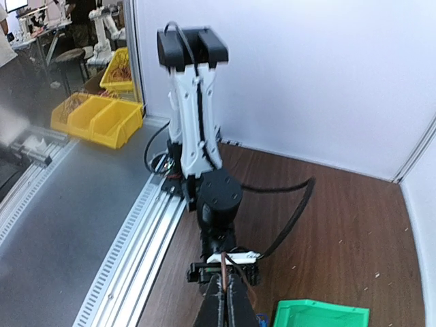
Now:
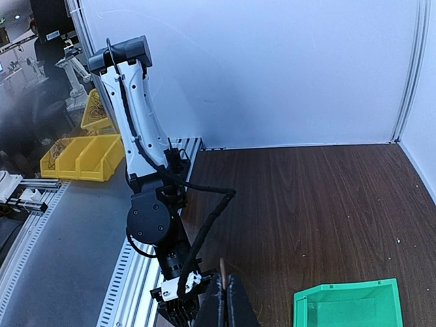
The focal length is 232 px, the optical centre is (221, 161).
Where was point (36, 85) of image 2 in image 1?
[58, 27]
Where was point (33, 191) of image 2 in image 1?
[39, 140]
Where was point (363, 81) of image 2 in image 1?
[387, 119]
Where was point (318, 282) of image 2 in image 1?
[301, 295]
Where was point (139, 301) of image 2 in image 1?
[134, 278]
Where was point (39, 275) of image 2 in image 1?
[34, 230]
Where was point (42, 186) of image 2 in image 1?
[49, 137]
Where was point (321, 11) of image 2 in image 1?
[371, 44]
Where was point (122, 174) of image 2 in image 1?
[134, 145]
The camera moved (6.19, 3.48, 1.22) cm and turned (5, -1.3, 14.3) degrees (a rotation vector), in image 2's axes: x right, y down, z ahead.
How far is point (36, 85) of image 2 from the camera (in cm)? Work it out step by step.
Match in image 1: (58, 27)
Lens distortion: too large to triangulate
Estimated depth ~ 247.9 cm
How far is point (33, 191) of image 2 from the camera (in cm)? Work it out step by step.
Match in image 1: (39, 140)
Lens distortion: too large to triangulate
Estimated depth ~ 69.9 cm
